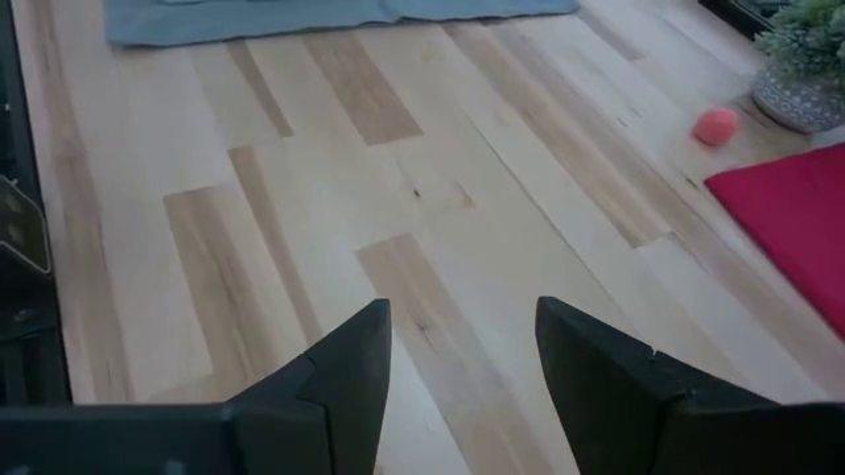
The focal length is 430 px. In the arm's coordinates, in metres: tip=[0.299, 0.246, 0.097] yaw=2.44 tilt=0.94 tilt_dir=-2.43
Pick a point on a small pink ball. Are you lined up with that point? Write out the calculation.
Small pink ball: pixel (714, 131)
Spot straight below the gripper: (396, 403)
Gap right in the image ≈ 0.272 m
Gap up in the image ≈ 0.236 m
Image right, in the arm's axes = (cos(yaw), sin(yaw)) = (cos(2.44), sin(2.44)) = (-0.764, 0.645)
Image up, in the arm's axes = (-sin(yaw), cos(yaw)) = (-0.645, -0.764)
Move = gap right × image right + gap up × image up = 0.272 × (-0.764, 0.645) + 0.236 × (-0.645, -0.764) = (-0.360, -0.005) m
Target = tip + move = (0.299, 0.246) + (-0.360, -0.005) = (-0.061, 0.241) m
Distance to move = √((-0.360)² + (-0.005)²) = 0.360 m
Lined up (within 0.02 m)? 0.360 ≥ 0.02, so no
